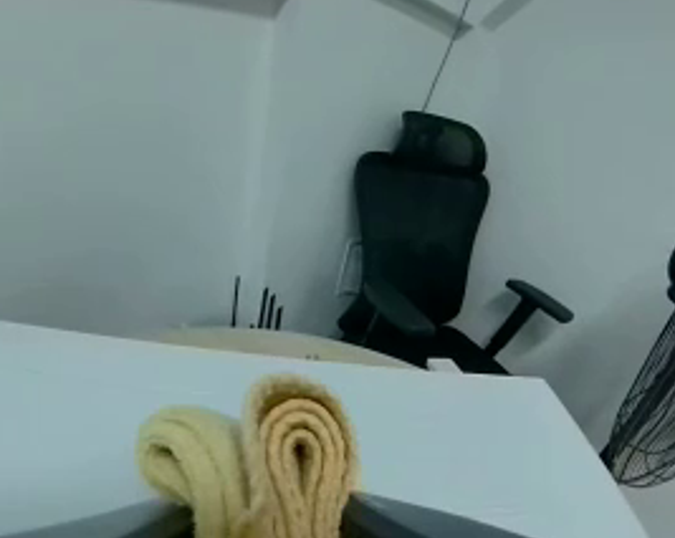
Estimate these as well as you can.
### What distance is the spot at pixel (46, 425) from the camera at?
5 inches

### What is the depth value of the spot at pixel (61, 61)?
26 inches

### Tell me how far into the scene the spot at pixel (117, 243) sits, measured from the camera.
35 inches

